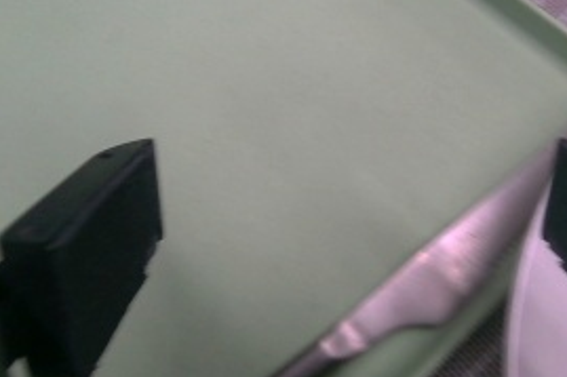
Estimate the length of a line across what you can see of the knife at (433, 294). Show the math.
Physical span ~ 2.3 cm
Opposite edges: (405, 261), (451, 315)
Span in pixels = sqrt((451 - 405)**2 + (315 - 261)**2) = 71 px
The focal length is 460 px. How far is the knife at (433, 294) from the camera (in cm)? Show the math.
Distance = focal length * physical span / span in pixels = 460 * 2.3 / 71 = 14.9 cm
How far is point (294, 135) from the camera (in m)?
0.179
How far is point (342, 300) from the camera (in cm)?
15.6
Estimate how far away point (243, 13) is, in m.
0.200
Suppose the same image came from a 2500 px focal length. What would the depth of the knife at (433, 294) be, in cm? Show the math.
Distance = focal length * physical span / span in pixels = 2500 * 2.3 / 71 = 81.0 cm
